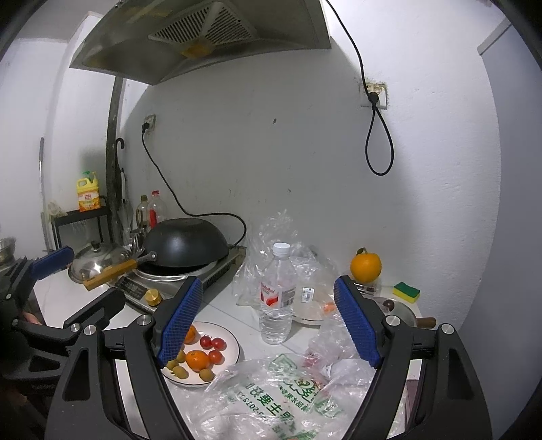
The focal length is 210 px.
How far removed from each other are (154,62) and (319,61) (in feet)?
2.253

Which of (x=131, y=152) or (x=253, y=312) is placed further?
(x=131, y=152)

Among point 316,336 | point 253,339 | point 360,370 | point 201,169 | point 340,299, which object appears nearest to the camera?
point 340,299

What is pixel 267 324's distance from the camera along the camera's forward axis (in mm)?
390

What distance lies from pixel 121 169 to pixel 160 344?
1.285 meters

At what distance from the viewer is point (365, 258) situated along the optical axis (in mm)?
538

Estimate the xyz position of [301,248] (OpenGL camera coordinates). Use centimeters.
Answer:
(8.7, -7.1, -54.1)

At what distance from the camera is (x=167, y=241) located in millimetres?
557

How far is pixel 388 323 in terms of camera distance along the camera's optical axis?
0.230ft

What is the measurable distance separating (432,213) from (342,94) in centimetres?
48.1

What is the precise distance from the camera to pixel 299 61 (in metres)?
0.569

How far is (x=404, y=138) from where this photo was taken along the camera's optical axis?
51.2 cm

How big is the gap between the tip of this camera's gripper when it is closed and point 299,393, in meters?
0.304

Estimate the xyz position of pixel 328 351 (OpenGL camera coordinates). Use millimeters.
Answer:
(106, -230, -304)

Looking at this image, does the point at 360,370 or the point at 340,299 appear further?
the point at 360,370

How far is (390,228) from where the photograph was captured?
23.04 inches

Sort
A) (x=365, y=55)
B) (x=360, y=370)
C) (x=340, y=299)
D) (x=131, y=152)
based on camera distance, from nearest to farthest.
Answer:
(x=340, y=299) < (x=360, y=370) < (x=365, y=55) < (x=131, y=152)

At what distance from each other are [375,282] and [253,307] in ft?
1.277

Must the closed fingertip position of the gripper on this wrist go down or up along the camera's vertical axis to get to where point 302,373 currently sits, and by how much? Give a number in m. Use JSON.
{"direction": "down", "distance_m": 0.229}

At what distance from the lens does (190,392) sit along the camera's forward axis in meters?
0.251

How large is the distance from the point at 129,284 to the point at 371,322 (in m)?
0.576

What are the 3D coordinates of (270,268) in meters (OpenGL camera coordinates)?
(0.005, -0.089, -0.381)

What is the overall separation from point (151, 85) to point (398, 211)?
127.6 cm

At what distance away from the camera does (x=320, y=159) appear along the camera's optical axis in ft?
2.051

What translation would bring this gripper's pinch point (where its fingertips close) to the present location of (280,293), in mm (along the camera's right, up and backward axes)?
(22, -96, -235)

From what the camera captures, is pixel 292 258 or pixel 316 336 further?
pixel 292 258

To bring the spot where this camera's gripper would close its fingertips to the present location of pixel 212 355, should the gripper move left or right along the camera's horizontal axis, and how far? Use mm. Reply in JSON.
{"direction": "left", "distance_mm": 105}
